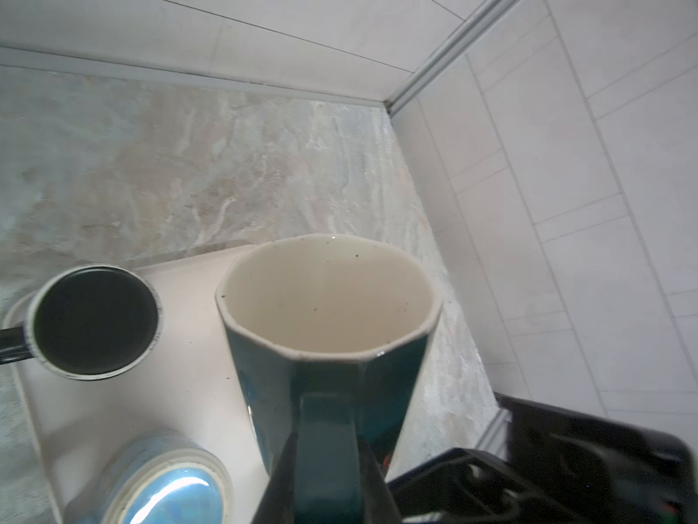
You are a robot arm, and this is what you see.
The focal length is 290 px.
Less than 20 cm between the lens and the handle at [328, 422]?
yes

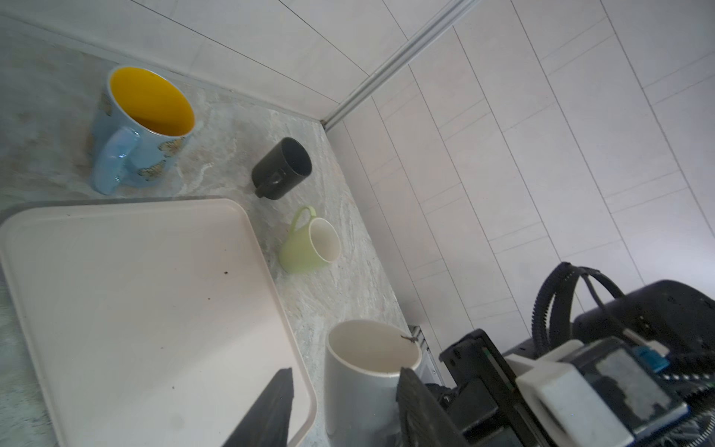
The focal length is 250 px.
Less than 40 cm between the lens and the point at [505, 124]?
no

